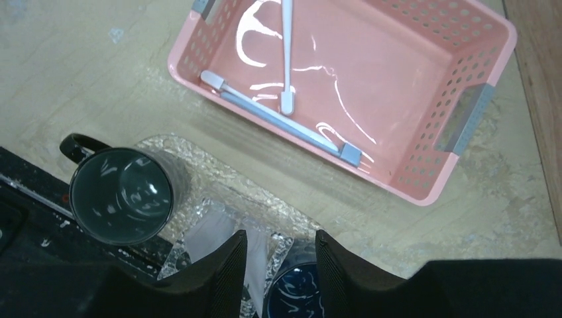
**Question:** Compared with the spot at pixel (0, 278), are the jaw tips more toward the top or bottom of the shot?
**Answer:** top

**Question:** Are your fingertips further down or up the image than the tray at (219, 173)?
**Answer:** down

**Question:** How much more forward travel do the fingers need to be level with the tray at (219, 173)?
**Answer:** 169 millimeters

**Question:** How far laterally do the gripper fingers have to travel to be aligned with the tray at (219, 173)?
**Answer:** 77 millimeters to the left

